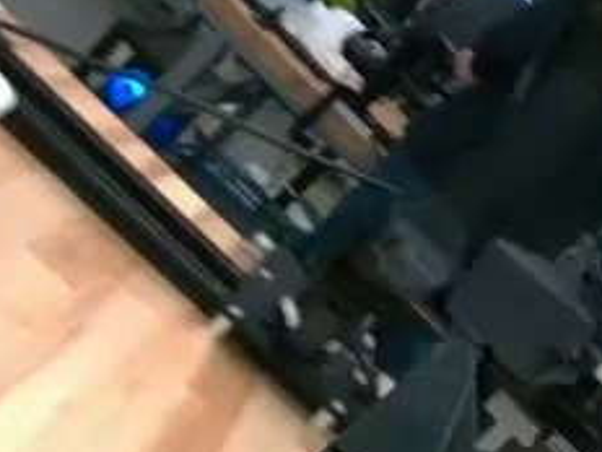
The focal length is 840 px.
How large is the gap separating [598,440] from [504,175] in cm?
31.8

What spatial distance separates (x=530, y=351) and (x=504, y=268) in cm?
3.2

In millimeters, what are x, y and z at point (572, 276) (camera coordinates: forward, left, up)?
(330, -110, -21)

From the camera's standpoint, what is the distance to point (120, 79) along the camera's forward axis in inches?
98.73

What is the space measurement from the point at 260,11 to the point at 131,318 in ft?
5.073

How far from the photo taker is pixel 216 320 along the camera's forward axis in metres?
0.665

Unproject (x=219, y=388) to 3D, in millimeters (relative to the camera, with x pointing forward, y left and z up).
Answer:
(601, 53, -112)

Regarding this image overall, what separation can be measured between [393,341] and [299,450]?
0.401 feet

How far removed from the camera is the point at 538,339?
0.291 m

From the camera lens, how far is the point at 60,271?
1.881 feet

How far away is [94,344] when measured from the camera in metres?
0.537

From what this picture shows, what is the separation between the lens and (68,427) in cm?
46.2

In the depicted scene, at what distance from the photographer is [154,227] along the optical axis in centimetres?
68.3

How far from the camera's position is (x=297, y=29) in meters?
2.114

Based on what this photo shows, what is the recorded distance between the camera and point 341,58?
2.024 meters

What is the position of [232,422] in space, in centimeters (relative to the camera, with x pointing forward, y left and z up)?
(57.8, 4.3, -13.0)
